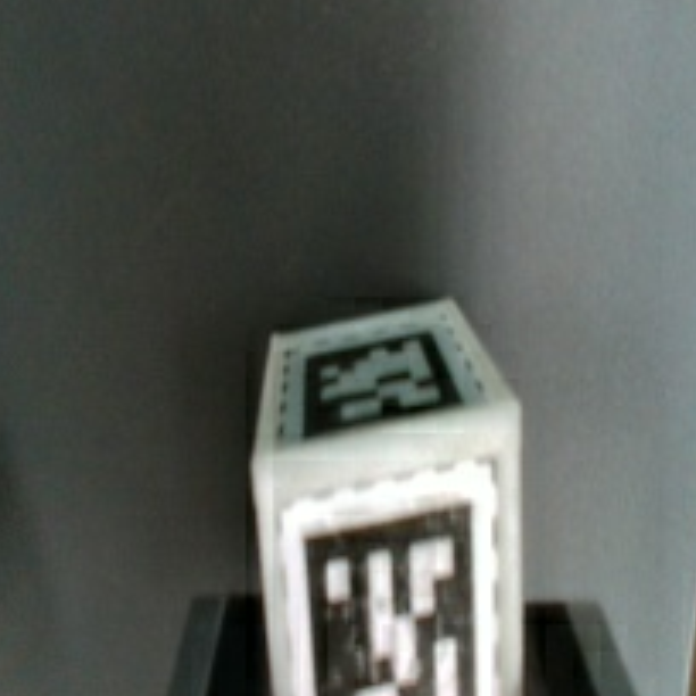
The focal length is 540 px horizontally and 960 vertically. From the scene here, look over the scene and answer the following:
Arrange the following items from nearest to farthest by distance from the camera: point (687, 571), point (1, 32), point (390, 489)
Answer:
point (390, 489) → point (1, 32) → point (687, 571)

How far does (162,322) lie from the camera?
0.090m

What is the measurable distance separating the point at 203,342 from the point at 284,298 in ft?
0.047

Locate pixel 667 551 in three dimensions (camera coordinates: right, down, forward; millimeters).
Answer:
(62, 22, 104)

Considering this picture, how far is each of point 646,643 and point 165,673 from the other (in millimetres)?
93

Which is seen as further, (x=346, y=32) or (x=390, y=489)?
(x=346, y=32)

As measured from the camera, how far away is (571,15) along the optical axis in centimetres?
8.7

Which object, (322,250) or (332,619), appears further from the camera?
(322,250)

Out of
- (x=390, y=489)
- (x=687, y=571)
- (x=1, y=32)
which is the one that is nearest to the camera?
(x=390, y=489)

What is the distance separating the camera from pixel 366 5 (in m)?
0.085

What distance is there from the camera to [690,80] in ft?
0.296

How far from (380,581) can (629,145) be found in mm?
63

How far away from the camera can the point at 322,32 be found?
0.085m

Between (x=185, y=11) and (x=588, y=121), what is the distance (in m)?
0.066

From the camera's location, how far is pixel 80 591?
9.7cm

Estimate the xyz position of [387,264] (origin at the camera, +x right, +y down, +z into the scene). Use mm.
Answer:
(7, -8, 91)

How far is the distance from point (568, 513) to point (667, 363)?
0.077 ft

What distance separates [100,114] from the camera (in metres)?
0.085

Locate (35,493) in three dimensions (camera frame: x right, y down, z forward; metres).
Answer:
(-0.053, 0.014, 0.094)

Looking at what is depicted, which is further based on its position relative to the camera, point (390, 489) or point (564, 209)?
point (564, 209)

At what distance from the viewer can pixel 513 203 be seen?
0.091 m

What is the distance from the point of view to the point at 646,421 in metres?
0.099
